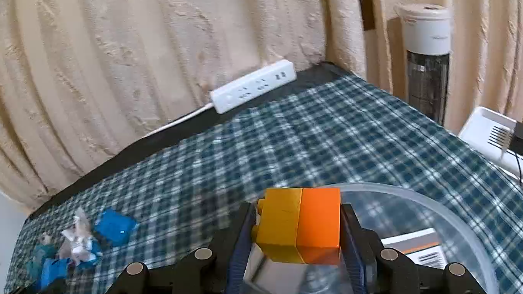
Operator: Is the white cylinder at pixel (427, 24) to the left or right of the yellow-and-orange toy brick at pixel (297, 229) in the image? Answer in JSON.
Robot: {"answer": "right"}
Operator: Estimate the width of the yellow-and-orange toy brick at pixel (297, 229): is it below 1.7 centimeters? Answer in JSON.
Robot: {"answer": false}
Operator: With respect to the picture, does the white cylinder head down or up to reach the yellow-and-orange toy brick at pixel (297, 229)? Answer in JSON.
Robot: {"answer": "down"}
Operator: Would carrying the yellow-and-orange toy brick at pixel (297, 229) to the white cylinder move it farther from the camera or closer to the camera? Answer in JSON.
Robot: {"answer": "farther"}
